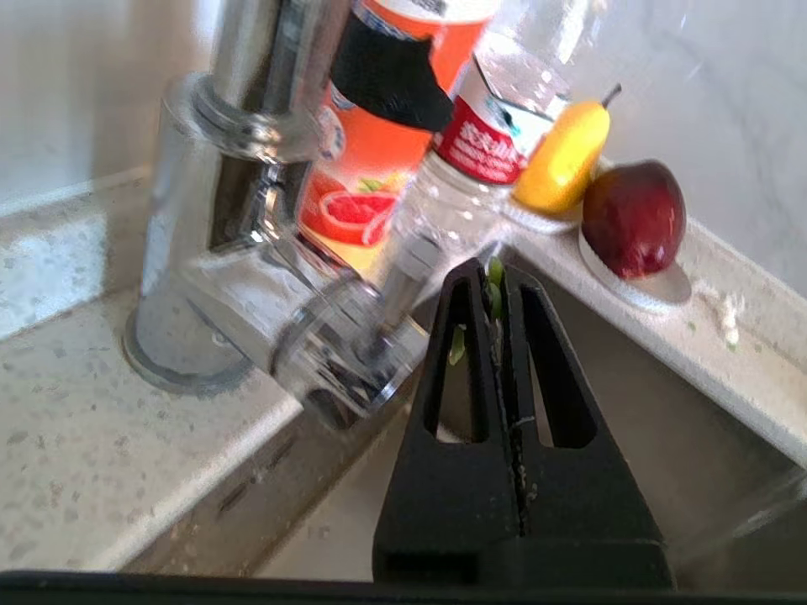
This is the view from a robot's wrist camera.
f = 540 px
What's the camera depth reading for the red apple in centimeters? Estimated at 41.8 cm.
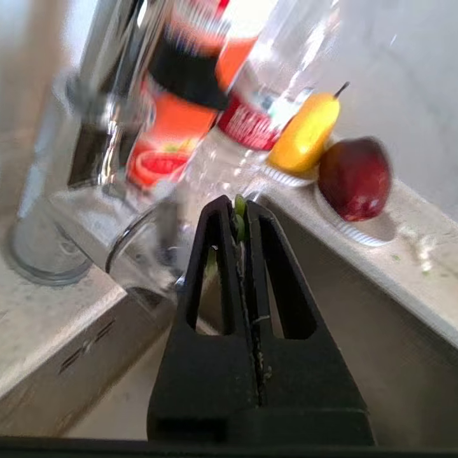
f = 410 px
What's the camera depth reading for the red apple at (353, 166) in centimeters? Estimated at 44.2 cm.
